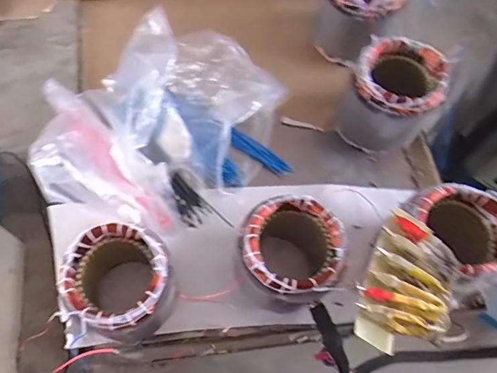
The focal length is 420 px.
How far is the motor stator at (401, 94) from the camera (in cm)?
76.3
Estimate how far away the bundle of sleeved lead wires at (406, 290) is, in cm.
53.7
